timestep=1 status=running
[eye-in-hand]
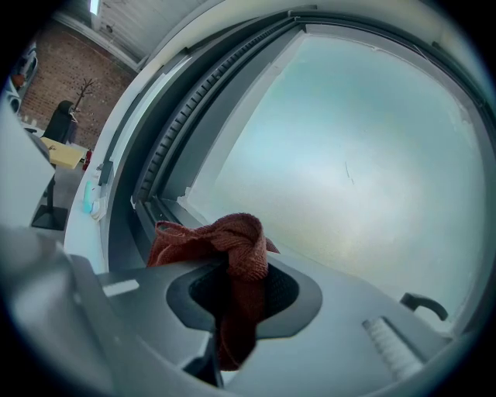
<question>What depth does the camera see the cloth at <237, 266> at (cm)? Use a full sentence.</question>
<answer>The distance from the camera to the cloth at <237, 266> is 7.1 cm.</answer>
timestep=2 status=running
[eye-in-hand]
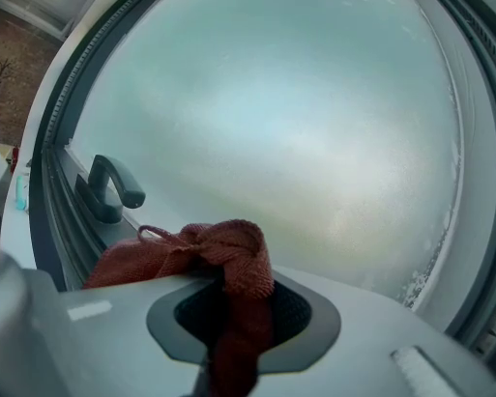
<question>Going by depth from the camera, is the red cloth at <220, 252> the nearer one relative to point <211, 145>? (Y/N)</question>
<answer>Y</answer>
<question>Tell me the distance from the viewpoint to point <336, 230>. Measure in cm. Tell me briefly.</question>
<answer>Point <336, 230> lies at roughly 10.1 cm from the camera.</answer>
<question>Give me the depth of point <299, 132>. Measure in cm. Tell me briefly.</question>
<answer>In camera coordinates, point <299, 132> has a depth of 10.6 cm.</answer>
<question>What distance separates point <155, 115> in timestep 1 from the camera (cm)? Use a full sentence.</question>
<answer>Seen from the camera, point <155, 115> in timestep 1 lies at a depth of 13.9 cm.</answer>
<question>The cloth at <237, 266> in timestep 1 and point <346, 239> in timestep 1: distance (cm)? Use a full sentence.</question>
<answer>In the real scene, the cloth at <237, 266> in timestep 1 and point <346, 239> in timestep 1 are separated by 12.8 cm, point to point.</answer>
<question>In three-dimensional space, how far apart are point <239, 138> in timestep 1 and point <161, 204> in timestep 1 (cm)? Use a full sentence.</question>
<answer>From point <239, 138> in timestep 1 to point <161, 204> in timestep 1 it is 16.8 cm.</answer>
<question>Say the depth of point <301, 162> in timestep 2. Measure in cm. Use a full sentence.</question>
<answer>The range from the camera to point <301, 162> in timestep 2 is 10.6 cm.</answer>
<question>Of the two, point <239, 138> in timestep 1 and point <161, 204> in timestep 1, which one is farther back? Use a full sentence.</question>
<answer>Comparing how far point <239, 138> in timestep 1 and point <161, 204> in timestep 1 are from the camera, the farther is point <239, 138> in timestep 1.</answer>
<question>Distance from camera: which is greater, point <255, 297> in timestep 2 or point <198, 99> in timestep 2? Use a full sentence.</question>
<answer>Between point <255, 297> in timestep 2 and point <198, 99> in timestep 2, the object deeper in the scene is point <198, 99> in timestep 2.</answer>
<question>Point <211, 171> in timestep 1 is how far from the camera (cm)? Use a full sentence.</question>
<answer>The camera is separated from point <211, 171> in timestep 1 by 20.3 cm.</answer>
